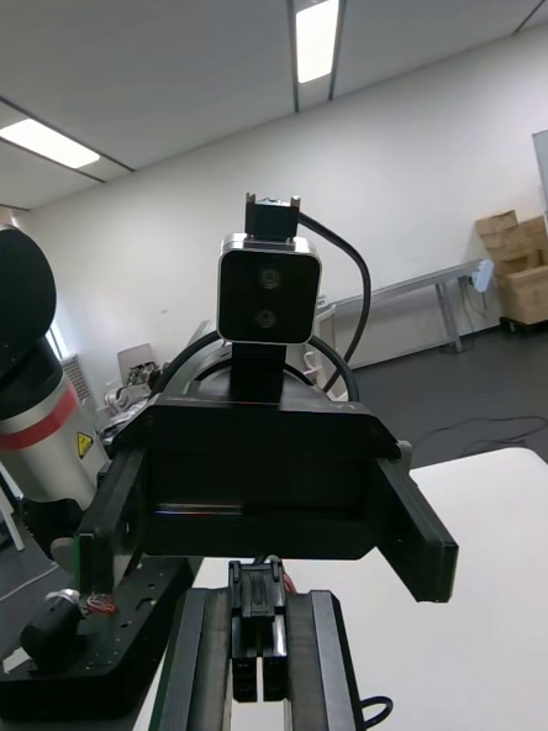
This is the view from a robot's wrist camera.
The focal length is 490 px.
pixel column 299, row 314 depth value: 0.20 m
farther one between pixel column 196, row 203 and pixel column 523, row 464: Pixel column 196, row 203
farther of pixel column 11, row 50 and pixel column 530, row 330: Pixel column 530, row 330
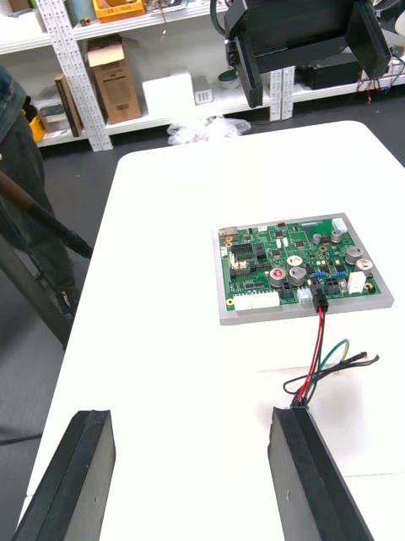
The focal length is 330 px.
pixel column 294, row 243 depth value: 0.46 m
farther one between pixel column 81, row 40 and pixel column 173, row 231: Pixel column 81, row 40
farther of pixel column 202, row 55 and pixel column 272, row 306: Pixel column 202, row 55
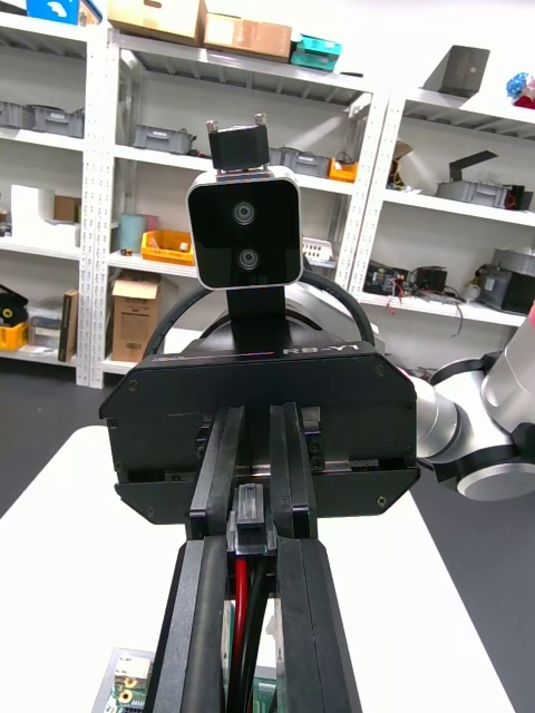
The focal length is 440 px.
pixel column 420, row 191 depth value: 2.60 m
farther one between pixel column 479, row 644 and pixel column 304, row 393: Pixel column 479, row 644
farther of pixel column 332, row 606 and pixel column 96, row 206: Pixel column 96, row 206
